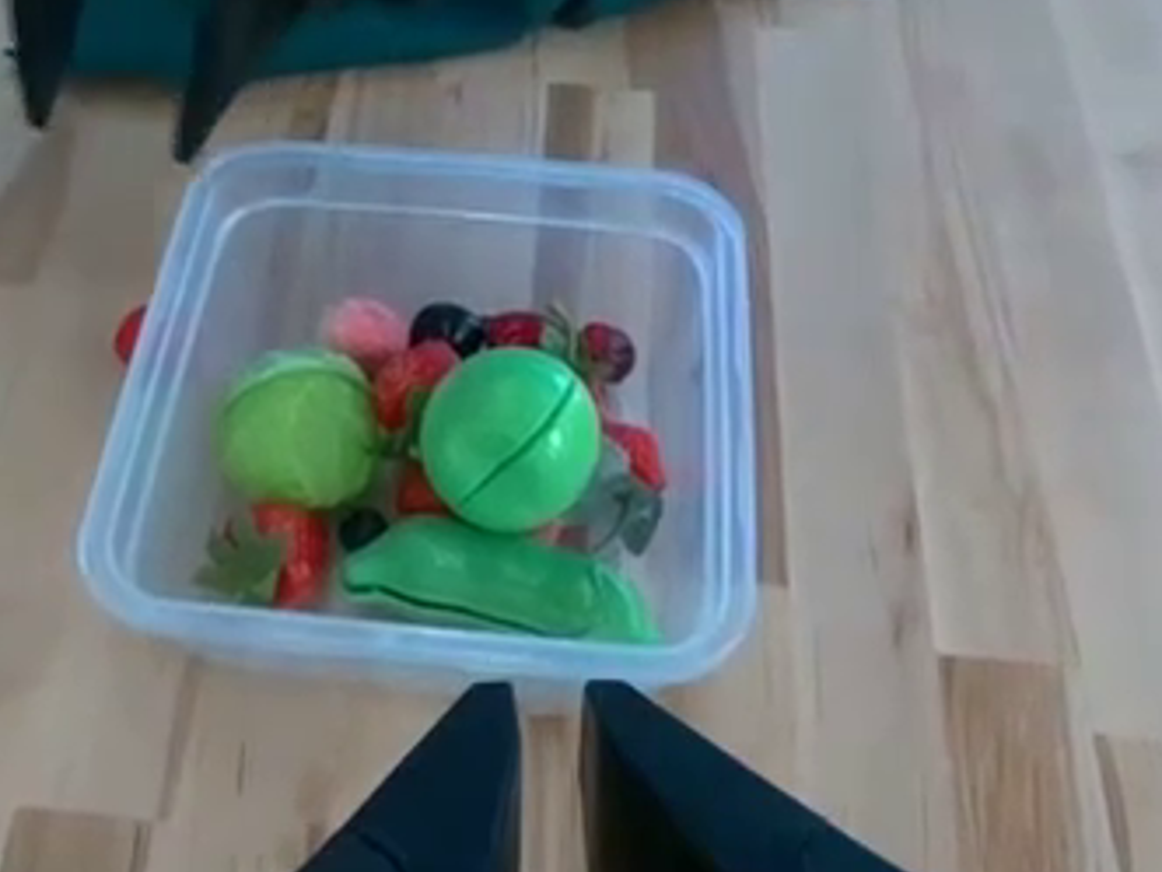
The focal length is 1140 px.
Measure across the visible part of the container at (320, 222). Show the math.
Real size ≈ 18.0 cm
Edge pixels: (120, 397), (752, 443)
Size in pixels = √((752 - 120)² + (443 - 397)²) = 634 px
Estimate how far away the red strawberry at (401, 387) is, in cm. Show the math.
Real size ≈ 3.0 cm
Edge pixels: (380, 414), (439, 341)
Size in pixels = √((439 - 380)² + (414 - 341)²) = 94 px
Depth = focal length × real size / size in pixels = 1140 × 3.0 / 94 = 36.4 cm
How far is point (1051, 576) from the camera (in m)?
0.36
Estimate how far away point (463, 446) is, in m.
0.32
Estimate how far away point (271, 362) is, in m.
0.34
